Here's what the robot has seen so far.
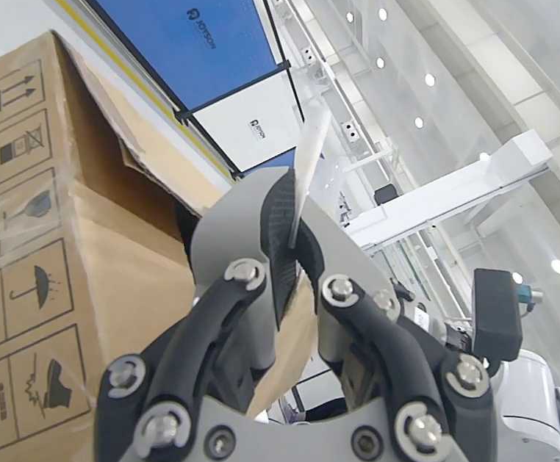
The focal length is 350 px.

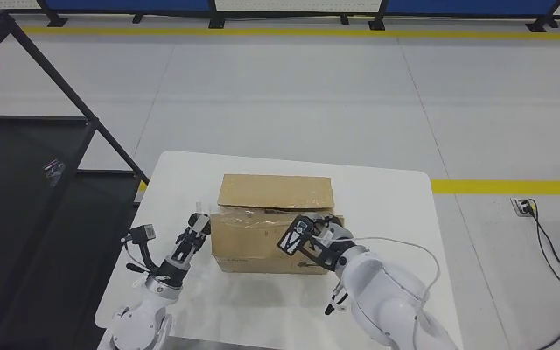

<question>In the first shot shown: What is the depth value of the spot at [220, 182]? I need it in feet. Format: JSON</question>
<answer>{"result_ft": 12.2}</answer>
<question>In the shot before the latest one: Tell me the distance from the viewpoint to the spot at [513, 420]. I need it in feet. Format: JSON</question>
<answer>{"result_ft": 1.1}</answer>
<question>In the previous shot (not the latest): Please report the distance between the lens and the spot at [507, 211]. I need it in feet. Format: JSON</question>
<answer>{"result_ft": 28.1}</answer>
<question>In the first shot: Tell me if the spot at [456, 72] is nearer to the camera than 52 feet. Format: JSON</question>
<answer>{"result": true}</answer>
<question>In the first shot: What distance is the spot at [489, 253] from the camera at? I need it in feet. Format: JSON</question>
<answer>{"result_ft": 30.1}</answer>
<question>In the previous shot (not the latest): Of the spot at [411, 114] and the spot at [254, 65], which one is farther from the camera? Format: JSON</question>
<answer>{"result": "spot at [411, 114]"}</answer>
